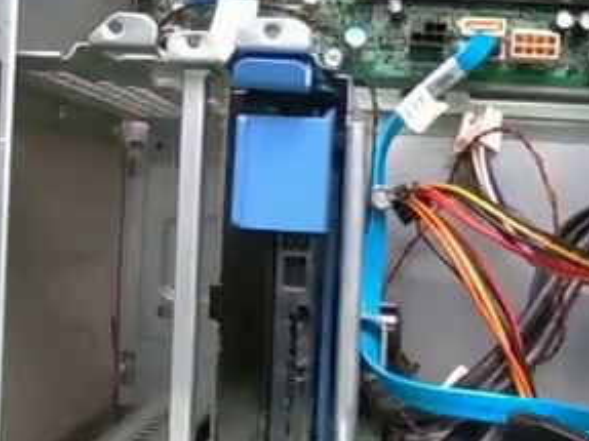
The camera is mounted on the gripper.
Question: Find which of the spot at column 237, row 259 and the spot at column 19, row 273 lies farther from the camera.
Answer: spot at column 19, row 273

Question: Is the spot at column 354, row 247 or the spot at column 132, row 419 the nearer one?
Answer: spot at column 354, row 247

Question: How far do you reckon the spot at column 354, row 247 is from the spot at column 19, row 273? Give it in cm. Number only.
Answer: 10.7

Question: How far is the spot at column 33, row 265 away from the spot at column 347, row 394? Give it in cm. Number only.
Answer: 11.4

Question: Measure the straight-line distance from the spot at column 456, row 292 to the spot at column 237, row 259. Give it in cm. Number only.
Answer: 16.5

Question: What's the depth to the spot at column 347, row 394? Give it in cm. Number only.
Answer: 19.6

